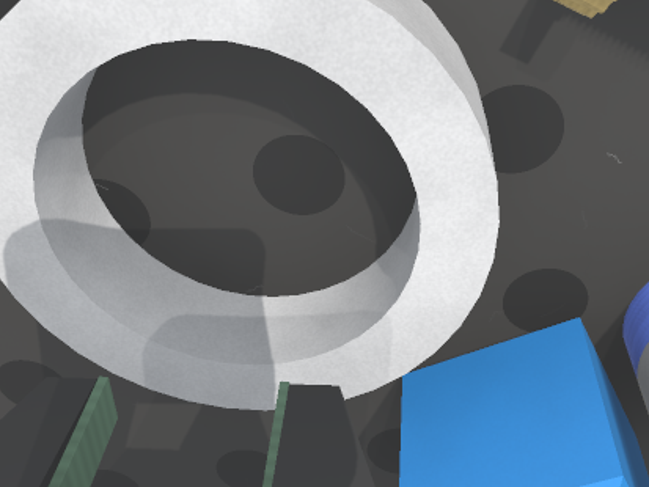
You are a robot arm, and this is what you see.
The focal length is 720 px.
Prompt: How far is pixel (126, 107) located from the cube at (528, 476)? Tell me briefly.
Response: Approximately 4.6 inches.

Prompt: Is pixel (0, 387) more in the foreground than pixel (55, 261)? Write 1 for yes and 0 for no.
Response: 0

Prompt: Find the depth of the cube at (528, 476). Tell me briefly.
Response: Close to 5.9 inches.

